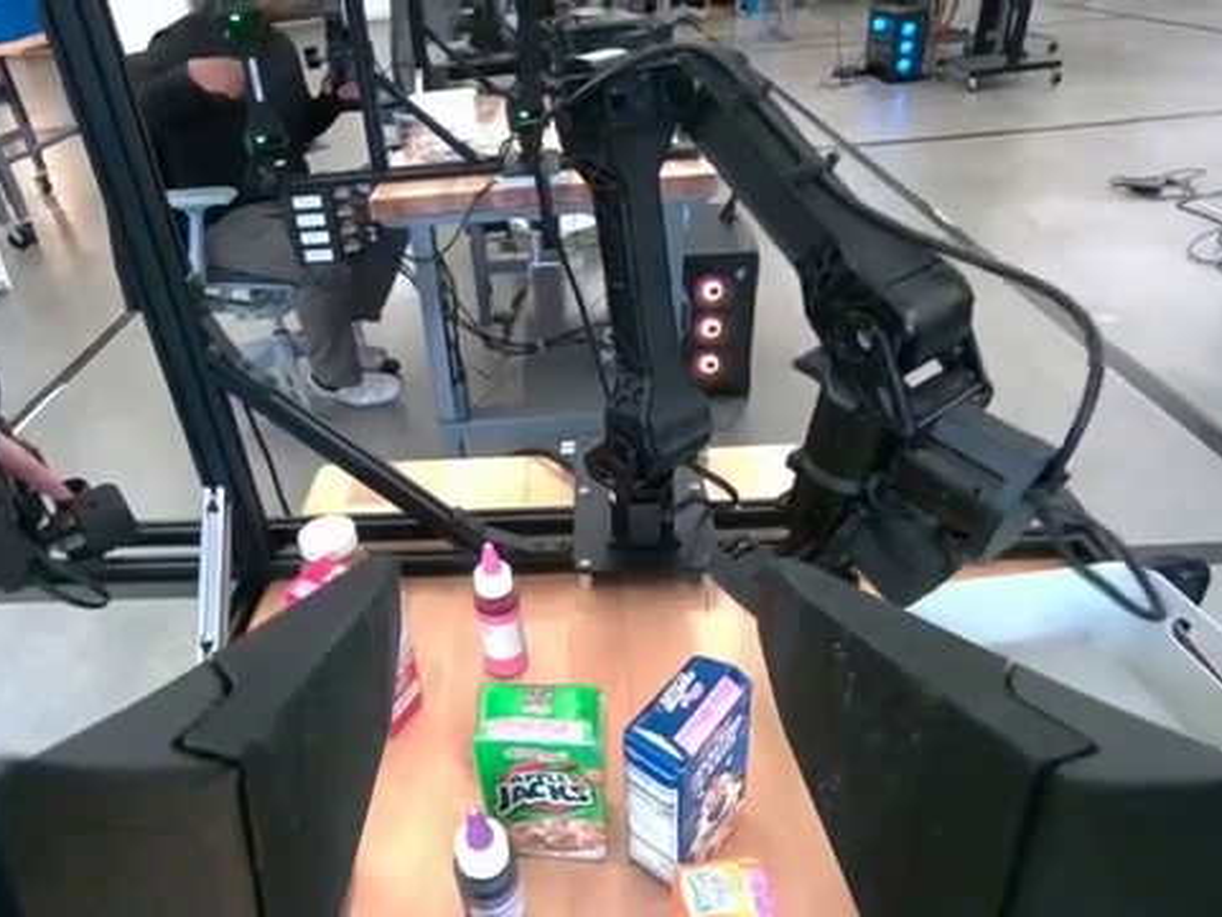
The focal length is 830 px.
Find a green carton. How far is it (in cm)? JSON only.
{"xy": [540, 727], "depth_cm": 45.7}
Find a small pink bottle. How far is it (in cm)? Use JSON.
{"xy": [495, 576], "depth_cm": 60.4}
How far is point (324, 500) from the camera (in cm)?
87.8
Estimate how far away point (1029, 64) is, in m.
5.420
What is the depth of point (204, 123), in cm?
205.2
